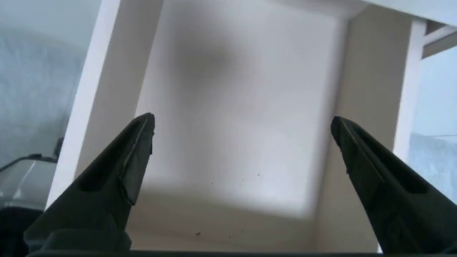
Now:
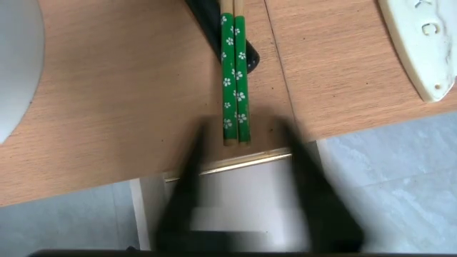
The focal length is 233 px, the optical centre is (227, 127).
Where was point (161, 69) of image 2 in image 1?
out of view
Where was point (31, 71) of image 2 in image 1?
out of view
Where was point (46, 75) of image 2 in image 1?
out of view
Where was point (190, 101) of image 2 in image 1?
out of view
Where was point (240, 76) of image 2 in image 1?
out of view
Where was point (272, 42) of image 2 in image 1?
out of view
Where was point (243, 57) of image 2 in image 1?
out of view
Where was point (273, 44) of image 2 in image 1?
out of view
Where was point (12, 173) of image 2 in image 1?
out of view
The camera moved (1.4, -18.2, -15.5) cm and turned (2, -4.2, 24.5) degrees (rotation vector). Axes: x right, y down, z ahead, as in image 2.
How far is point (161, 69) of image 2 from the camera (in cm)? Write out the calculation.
Match in image 1: out of view, so can't triangulate
Depth ~ 16.1 cm
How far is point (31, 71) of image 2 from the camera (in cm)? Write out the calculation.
Match in image 1: out of view, so can't triangulate
Depth ~ 15.8 cm
